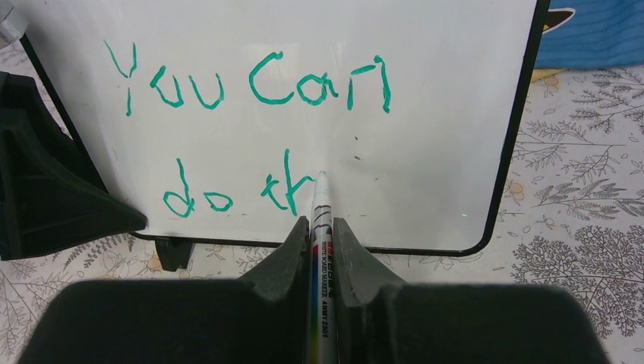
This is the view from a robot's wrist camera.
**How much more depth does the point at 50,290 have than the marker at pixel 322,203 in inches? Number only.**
5.4

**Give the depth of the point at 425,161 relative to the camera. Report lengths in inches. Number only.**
8.3

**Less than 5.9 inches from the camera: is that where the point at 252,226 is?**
No

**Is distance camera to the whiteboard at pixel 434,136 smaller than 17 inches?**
Yes

